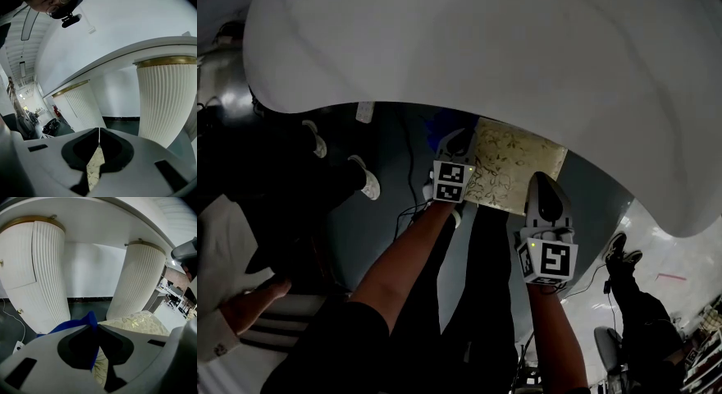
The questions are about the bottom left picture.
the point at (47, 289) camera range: 209 millimetres
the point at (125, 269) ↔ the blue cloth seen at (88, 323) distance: 387 millimetres
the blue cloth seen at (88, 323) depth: 103 millimetres
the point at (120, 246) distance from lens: 396 millimetres
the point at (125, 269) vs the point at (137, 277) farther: The point at (125, 269)
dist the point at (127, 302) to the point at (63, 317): 489 millimetres
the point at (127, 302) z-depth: 396 millimetres
